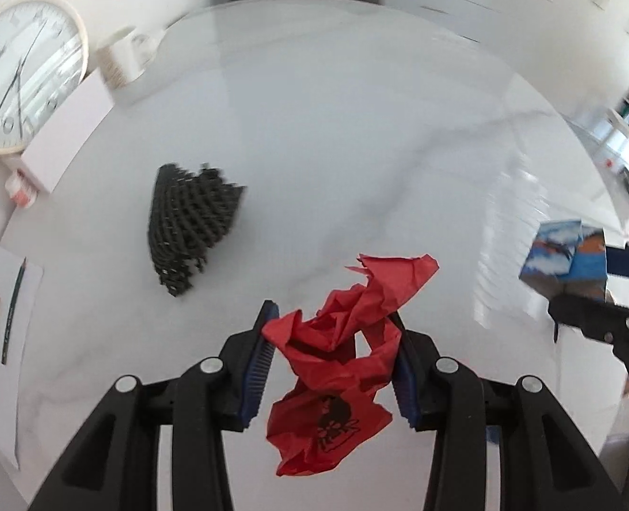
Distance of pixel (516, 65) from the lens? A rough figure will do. 146 cm
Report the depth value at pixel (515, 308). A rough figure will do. 25 cm
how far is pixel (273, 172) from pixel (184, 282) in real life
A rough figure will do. 15 cm
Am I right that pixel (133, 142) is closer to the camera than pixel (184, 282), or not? no
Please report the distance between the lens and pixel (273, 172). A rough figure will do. 30 cm
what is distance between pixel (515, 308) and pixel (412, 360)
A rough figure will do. 25 cm
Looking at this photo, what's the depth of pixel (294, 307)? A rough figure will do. 24 cm
